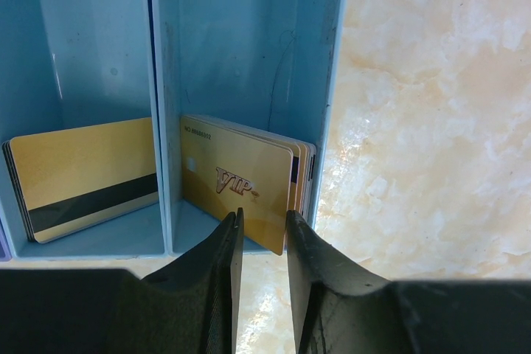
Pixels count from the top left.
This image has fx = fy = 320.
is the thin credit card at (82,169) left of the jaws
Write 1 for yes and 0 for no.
1
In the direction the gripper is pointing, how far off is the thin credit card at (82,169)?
2.7 cm
